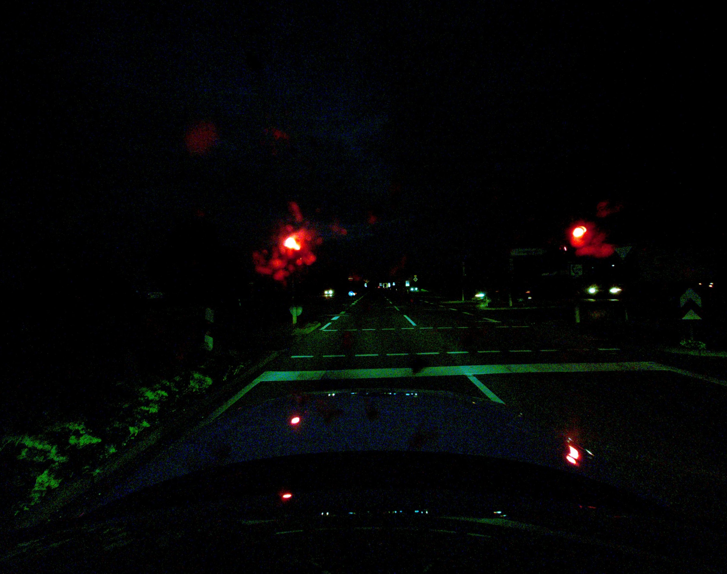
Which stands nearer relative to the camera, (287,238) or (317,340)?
(317,340)

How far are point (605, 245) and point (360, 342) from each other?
401 inches

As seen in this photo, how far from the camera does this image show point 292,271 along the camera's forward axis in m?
10.8

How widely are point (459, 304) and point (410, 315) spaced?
928 centimetres

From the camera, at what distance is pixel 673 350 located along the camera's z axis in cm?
592

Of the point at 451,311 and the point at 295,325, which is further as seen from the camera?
the point at 451,311

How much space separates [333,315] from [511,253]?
39.5 ft

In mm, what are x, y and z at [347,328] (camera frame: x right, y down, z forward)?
(-808, 1606, 10333)

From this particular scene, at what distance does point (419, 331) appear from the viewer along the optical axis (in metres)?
9.18

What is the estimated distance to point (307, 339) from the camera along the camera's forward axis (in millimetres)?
8235

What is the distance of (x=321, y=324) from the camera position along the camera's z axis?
36.7 ft

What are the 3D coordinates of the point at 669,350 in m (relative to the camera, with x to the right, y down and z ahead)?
(6.59, 1.42, 5.96)

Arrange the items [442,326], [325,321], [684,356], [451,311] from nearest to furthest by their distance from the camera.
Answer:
[684,356], [442,326], [325,321], [451,311]

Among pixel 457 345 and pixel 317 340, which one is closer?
pixel 457 345

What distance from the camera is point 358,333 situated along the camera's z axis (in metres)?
9.10

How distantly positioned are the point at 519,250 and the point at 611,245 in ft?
23.9

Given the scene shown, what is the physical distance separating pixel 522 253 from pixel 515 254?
1.41ft

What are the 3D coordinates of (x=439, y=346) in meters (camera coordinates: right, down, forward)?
(1.78, 1.52, 6.85)

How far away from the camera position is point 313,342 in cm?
758

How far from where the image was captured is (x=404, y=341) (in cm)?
748

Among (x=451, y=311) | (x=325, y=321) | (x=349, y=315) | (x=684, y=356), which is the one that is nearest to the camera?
(x=684, y=356)

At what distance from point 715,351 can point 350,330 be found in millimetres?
8796

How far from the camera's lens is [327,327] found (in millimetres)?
10380
